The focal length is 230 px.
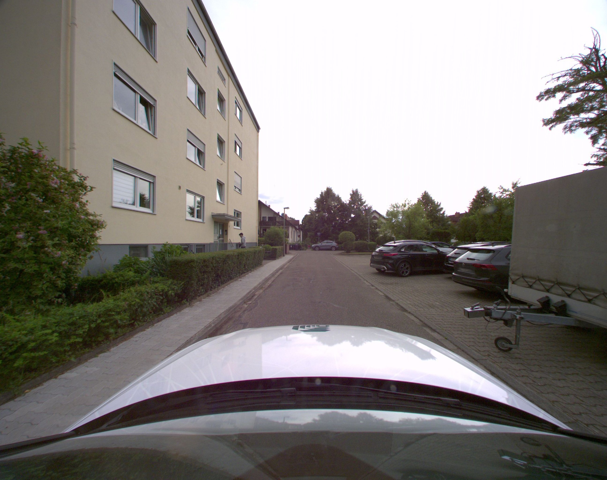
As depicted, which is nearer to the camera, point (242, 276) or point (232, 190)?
point (242, 276)

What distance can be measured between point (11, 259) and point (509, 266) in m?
8.05

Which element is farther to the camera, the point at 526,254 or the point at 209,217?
the point at 209,217

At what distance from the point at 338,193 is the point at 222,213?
31.3 m

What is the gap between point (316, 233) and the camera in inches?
1718

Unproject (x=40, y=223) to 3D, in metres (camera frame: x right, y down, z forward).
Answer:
(-4.11, -0.24, 3.50)

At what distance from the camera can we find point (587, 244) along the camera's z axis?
2939 millimetres

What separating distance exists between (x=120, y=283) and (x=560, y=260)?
7.66 meters

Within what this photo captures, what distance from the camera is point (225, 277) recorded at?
710cm

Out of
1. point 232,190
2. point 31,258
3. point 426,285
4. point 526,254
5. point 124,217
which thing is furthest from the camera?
point 232,190

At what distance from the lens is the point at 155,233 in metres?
8.27

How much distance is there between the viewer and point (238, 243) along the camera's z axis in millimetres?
17483

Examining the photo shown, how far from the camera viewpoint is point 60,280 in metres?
3.68

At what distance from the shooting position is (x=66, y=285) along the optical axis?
12.5 feet

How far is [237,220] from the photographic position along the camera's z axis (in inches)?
591

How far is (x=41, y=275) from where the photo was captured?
349 centimetres

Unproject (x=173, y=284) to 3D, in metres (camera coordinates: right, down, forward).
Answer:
(-2.78, 0.94, 4.69)

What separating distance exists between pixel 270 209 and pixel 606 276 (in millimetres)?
51843

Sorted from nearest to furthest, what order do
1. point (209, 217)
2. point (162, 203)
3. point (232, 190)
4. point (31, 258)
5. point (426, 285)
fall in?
point (31, 258) → point (426, 285) → point (162, 203) → point (209, 217) → point (232, 190)

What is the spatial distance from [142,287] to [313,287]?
4562 mm

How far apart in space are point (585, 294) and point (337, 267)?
34.2ft

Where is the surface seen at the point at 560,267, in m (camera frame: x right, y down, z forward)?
(3.62, 0.40, 3.24)

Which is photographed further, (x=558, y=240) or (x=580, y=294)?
(x=558, y=240)
